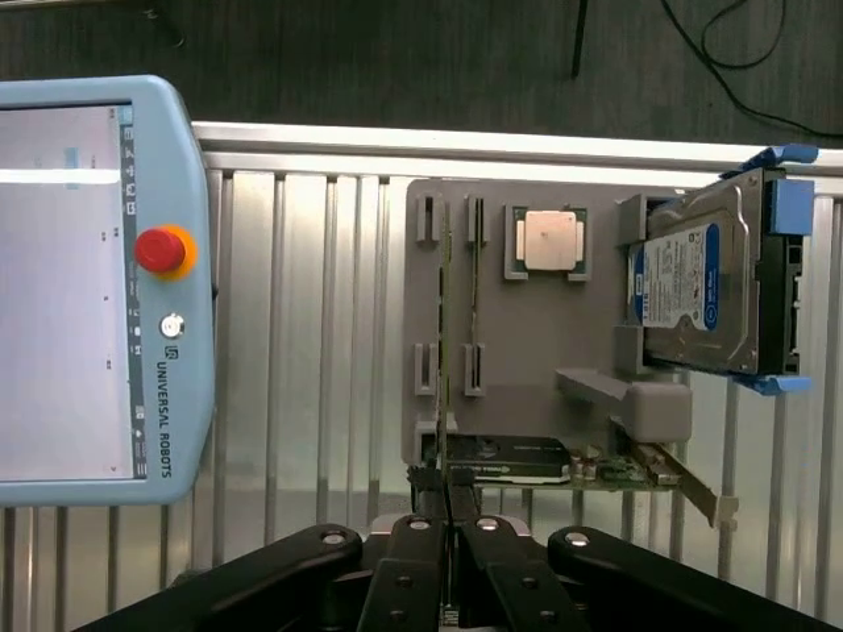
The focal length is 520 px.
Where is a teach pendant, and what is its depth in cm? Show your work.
Pixel: (92, 289)
Endpoints: (108, 77), (108, 506)
Size in pixels = 506 - 77 = 429 px
True size ≈ 29.5 cm
Distance from the camera = focal length * true size / size in pixels = 520 * 29.5 / 429 = 35.8 cm
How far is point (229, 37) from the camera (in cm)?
120.5
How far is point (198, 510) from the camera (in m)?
0.394
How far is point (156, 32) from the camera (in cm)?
119.8
